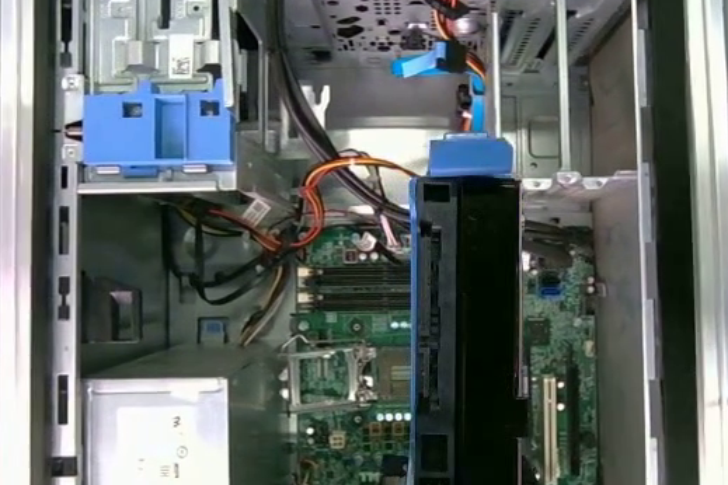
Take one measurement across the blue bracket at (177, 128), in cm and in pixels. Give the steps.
Physical span ≈ 8.2 cm
Opposite edges: (82, 130), (232, 127)
Span in pixels = √((232 - 82)² + (130 - 127)²) = 150 px
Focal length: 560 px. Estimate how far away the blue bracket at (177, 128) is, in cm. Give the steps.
Distance from the camera = focal length × physical span / span in pixels = 560 × 8.2 / 150 = 30.6 cm
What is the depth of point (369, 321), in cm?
45.1
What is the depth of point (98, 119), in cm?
30.0
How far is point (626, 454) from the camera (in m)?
0.389
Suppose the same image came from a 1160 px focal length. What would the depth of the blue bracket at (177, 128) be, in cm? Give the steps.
Distance from the camera = focal length × physical span / span in pixels = 1160 × 8.2 / 150 = 63.4 cm
